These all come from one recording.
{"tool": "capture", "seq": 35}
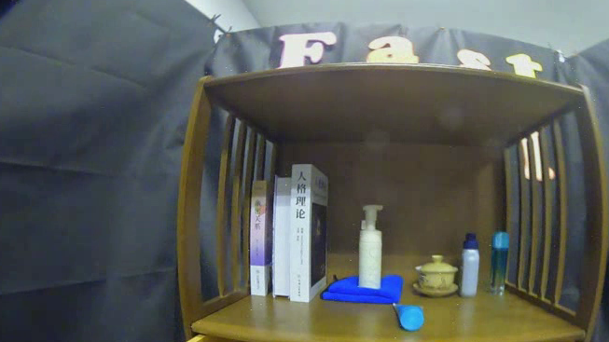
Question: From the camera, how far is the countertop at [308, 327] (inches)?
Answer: Approximately 13.4 in.

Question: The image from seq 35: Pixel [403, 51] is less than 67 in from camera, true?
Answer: Yep.

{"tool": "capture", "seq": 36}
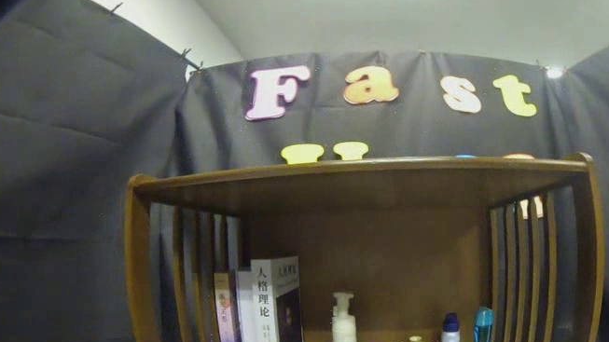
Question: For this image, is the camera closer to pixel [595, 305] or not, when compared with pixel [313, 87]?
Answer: Yep.

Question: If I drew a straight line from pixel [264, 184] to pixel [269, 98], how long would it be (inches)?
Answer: Around 41.7 in.

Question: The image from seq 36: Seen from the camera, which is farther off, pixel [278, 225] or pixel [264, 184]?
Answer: Pixel [278, 225] is further.

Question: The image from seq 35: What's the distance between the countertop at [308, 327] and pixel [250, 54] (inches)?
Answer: approx 55.5 in

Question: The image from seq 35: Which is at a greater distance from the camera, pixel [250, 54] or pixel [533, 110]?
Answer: Pixel [250, 54] is further.

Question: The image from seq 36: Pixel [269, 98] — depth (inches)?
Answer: Maybe 52.2 in.

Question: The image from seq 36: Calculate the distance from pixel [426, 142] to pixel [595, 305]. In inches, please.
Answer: Close to 38.0 in.

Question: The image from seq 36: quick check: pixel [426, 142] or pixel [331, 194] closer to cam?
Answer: Pixel [331, 194] is closest.

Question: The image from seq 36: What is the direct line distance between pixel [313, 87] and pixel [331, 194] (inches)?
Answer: About 39.6 in apart.

